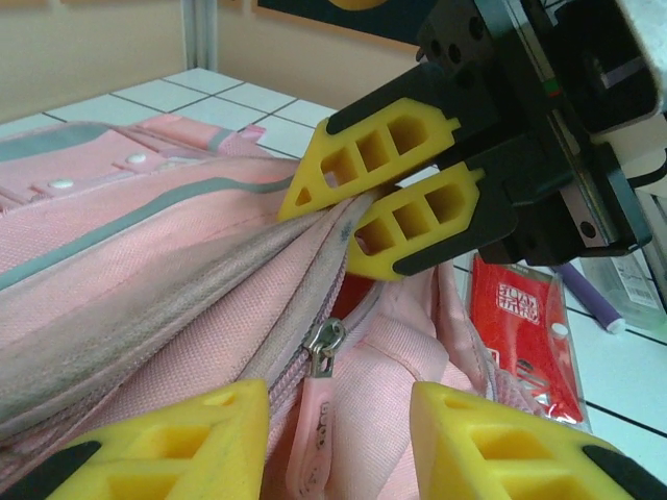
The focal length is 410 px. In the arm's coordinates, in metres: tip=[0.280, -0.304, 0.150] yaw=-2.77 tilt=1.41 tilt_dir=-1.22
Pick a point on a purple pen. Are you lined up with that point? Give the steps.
Purple pen: at (588, 303)
Where the gripper would land if lowered straight down: (322, 458)
Offset right in the image: about 0.245 m
Offset up in the image: about 0.212 m
Image right, in the arm's axes = (cos(yaw), sin(yaw)) = (cos(-2.77), sin(-2.77)) = (-0.932, -0.363)
Image up, in the arm's axes = (-sin(yaw), cos(yaw)) = (0.363, -0.932)
Move = offset right * image right + offset up * image up = 0.245 * (-0.932, -0.363) + 0.212 * (0.363, -0.932) = (-0.151, -0.287) m
New position = tip + move = (0.280, -0.304) + (-0.151, -0.287) = (0.129, -0.591) m
Distance to move = sqrt((-0.151)^2 + (-0.287)^2) = 0.324 m
Lined up (within 0.02 m)? 0.324 >= 0.02, so no
